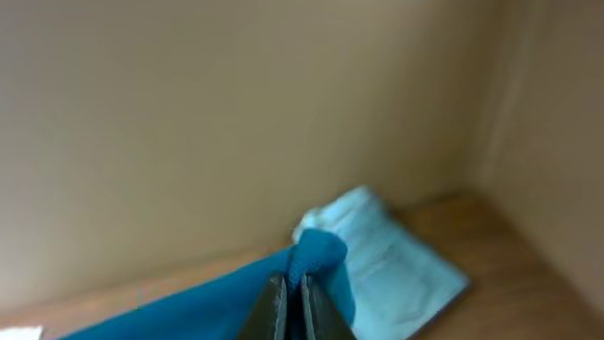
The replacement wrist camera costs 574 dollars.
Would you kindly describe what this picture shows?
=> A dark gripper pinches a piece of blue fabric, with a pale blue cloth-like item lying on a brown wood-toned surface behind it, near beige walls.
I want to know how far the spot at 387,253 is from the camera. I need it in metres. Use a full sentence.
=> The scene depth at the spot at 387,253 is 0.635 metres.
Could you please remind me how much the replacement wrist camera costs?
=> The replacement wrist camera costs 574 dollars.
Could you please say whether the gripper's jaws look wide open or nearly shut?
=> Nearly shut
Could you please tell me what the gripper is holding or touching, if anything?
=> A piece of blue fabric
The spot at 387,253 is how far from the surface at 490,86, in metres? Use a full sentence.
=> The distance of the surface at 490,86 from the spot at 387,253 is about 0.368 metres.
